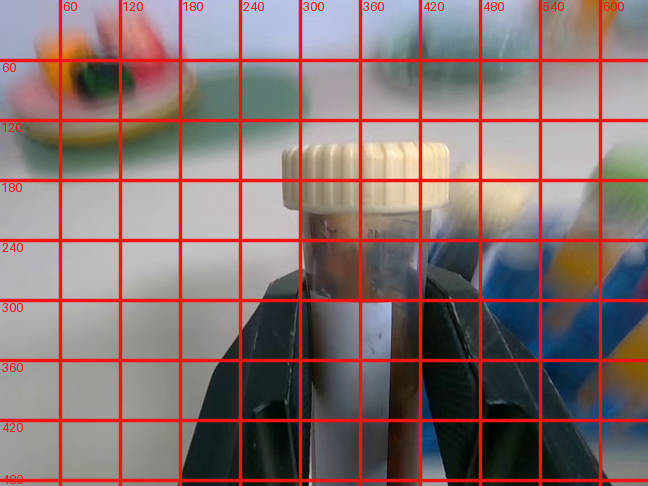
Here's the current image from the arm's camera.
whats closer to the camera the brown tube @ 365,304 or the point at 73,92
the brown tube @ 365,304
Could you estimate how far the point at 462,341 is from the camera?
approx. 0.066 metres
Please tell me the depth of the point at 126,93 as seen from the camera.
approx. 0.402 metres
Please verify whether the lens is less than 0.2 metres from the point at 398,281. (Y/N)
Y
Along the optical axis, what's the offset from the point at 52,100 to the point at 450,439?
approx. -0.327 metres
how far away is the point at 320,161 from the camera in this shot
approx. 0.073 metres
